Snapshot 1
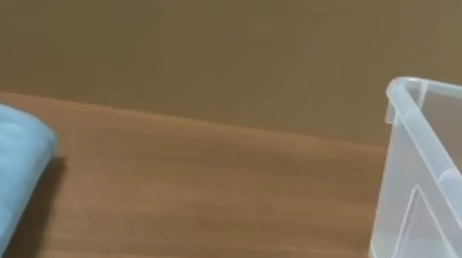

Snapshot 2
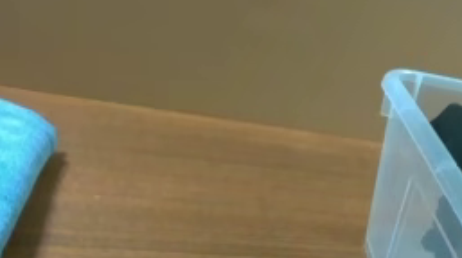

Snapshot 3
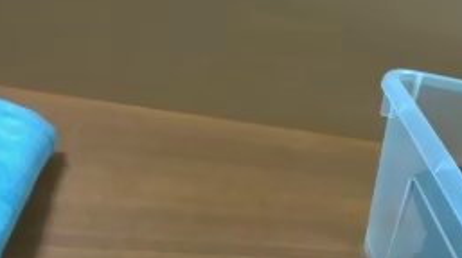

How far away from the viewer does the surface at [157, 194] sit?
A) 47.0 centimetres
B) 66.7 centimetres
A
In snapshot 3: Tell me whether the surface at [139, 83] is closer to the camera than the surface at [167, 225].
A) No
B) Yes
A
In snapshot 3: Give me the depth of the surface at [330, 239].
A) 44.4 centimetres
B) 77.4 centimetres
A
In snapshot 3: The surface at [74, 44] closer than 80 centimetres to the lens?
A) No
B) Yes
B
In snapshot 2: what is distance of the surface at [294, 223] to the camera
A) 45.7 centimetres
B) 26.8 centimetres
A
